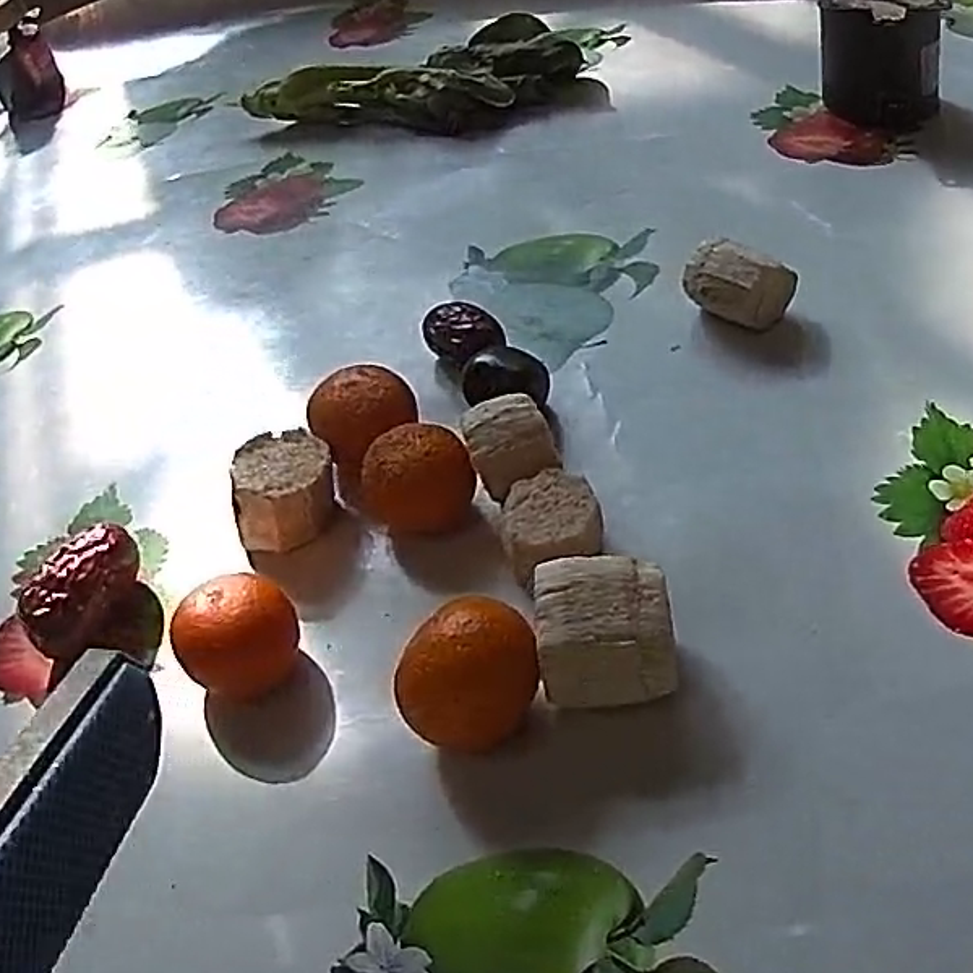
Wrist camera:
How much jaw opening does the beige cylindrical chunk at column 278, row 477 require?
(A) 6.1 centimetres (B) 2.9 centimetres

(B)

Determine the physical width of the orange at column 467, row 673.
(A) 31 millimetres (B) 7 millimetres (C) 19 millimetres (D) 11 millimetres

(A)

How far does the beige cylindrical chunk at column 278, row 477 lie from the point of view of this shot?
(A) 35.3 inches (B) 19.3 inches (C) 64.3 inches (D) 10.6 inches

(D)

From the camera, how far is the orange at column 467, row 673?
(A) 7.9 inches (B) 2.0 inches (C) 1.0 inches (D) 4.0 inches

(A)

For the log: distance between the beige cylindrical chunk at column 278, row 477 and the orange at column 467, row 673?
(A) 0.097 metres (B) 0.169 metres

(A)

